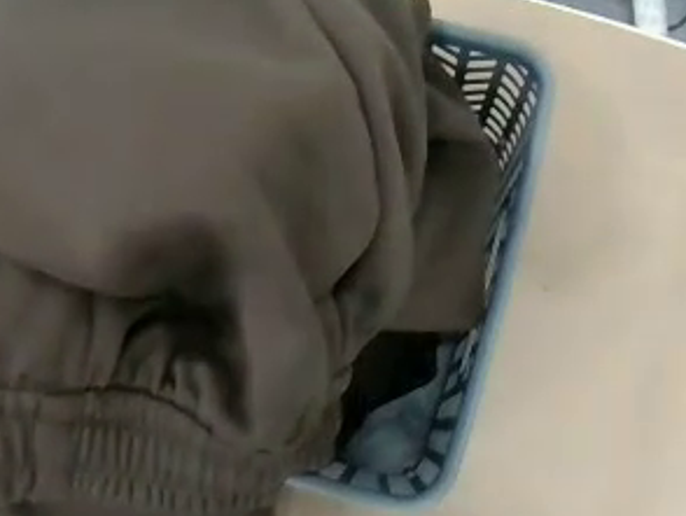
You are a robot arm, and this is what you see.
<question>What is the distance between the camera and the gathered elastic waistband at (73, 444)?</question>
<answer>0.28 m</answer>
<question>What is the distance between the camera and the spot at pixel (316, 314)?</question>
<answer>0.27 m</answer>
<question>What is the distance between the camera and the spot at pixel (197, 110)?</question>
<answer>0.26 m</answer>
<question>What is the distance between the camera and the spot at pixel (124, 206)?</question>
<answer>0.25 m</answer>
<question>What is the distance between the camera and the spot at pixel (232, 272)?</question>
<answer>0.26 m</answer>
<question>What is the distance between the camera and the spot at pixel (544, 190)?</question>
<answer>0.50 m</answer>
